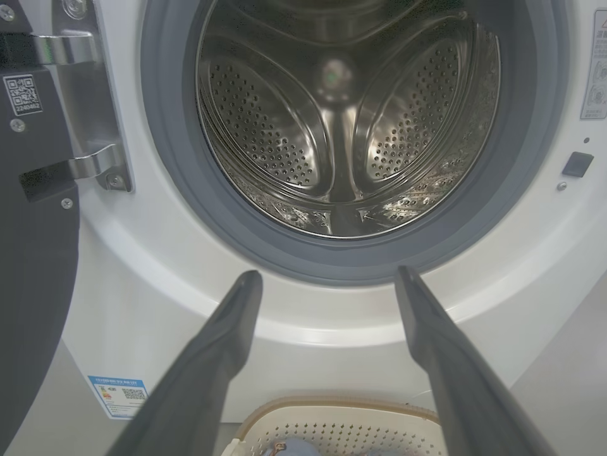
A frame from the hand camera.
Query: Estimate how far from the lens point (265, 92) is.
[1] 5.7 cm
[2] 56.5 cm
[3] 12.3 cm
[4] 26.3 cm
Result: [2]
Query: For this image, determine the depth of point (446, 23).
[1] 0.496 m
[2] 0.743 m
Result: [1]
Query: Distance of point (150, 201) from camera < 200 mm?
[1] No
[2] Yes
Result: [1]
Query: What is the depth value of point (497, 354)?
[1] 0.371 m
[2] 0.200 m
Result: [1]
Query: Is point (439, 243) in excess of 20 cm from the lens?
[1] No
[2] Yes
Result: [2]
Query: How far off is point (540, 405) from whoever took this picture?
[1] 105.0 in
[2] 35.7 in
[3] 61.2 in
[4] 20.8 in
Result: [4]
